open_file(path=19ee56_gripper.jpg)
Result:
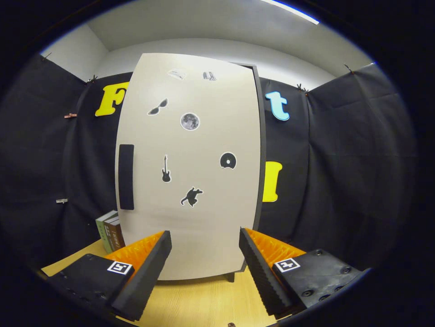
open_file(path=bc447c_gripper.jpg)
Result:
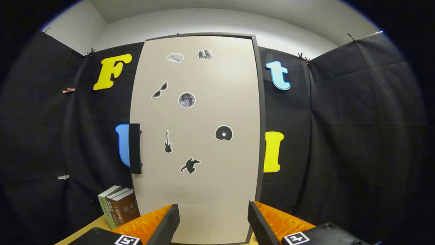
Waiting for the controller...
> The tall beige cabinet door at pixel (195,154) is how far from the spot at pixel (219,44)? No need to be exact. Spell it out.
thirty-eight centimetres
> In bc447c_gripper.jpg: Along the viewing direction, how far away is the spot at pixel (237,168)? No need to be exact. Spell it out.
thirty-seven centimetres
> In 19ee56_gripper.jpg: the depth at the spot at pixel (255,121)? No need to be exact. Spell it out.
thirty-eight centimetres
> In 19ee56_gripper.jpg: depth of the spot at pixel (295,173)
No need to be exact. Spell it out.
ninety-seven centimetres
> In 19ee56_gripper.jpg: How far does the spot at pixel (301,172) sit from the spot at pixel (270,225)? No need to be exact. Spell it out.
fifty centimetres
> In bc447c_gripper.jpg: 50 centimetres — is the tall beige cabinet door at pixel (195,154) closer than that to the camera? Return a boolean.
true
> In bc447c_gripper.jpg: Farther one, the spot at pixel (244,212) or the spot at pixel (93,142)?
the spot at pixel (93,142)
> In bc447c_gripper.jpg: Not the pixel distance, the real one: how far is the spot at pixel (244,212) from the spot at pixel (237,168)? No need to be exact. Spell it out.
sixteen centimetres
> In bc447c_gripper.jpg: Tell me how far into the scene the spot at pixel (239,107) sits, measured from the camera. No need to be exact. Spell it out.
thirty-nine centimetres
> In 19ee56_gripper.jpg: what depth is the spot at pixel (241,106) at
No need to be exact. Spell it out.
thirty-seven centimetres
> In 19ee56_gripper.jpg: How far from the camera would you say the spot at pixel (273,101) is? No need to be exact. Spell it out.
ninety-five centimetres
